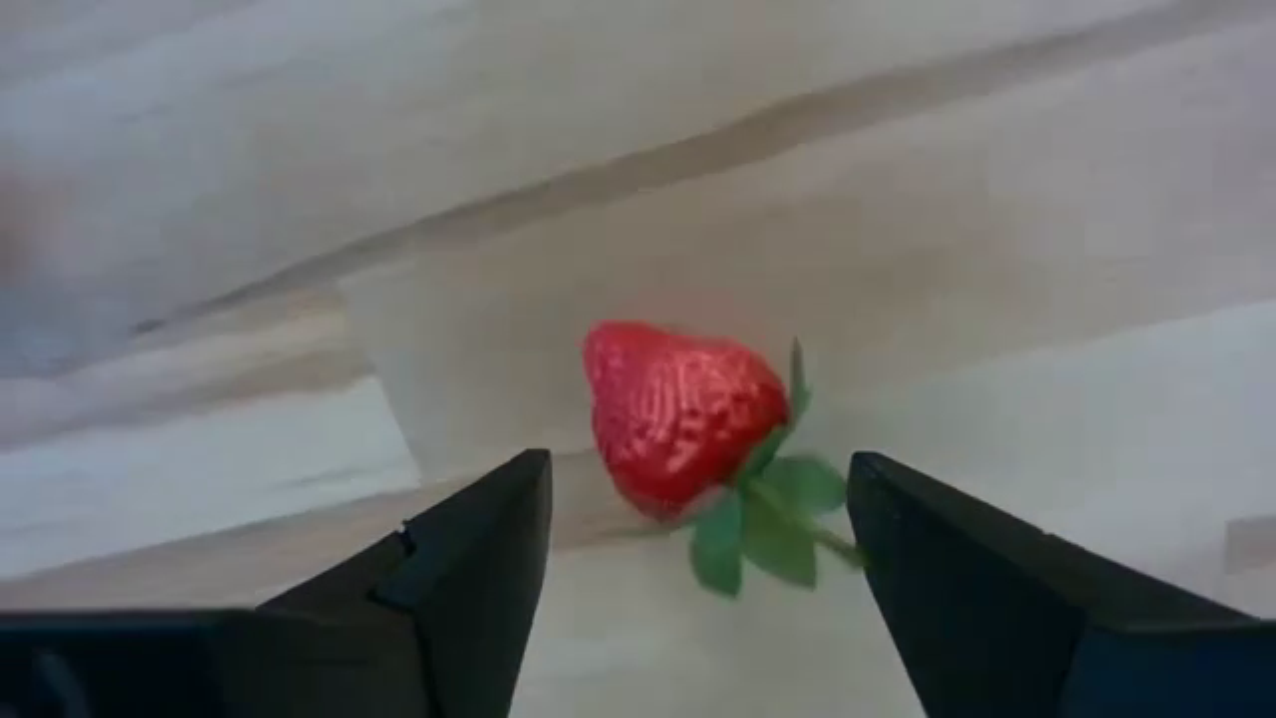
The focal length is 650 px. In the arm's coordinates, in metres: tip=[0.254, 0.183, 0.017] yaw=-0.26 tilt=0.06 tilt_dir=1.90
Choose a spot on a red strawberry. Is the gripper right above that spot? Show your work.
Red strawberry: at (678, 415)
Going straight down, the gripper lands at: (702, 471)
Gap right in the image ≈ -0.005 m
Gap up in the image ≈ 0.010 m
Image right, in the arm's axes = (cos(yaw), sin(yaw)) = (cos(-0.26), sin(-0.26)) = (0.966, -0.257)
Image up, in the arm's axes = (-sin(yaw), cos(yaw)) = (0.257, 0.966)
Move = gap right · image right + gap up · image up = -0.005 · (0.966, -0.257) + 0.010 · (0.257, 0.966) = (-0.002, 0.011) m
Target = tip + move = (0.254, 0.183) + (-0.002, 0.011) = (0.252, 0.194) m
Distance to move = √((-0.002)² + 0.011²) = 0.011 m
Lined up (within 0.02 m)? 0.011 < 0.02, so yes
